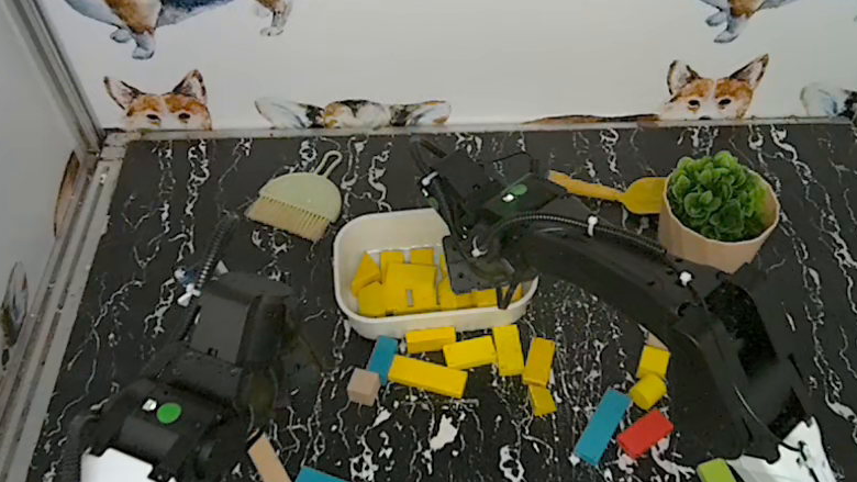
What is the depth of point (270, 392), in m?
0.665
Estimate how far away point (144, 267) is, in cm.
108.7
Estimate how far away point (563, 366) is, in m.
0.988
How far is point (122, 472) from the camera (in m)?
0.510
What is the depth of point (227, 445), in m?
0.555
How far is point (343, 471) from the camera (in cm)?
90.2
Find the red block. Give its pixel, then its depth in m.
(642, 437), 0.927 m
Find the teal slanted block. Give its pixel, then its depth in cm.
(600, 425), 92.9 cm
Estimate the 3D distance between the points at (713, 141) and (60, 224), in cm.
97.0
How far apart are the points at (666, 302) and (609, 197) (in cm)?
53.3
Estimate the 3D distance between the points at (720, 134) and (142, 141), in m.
0.883
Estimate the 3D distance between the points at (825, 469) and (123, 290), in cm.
84.0
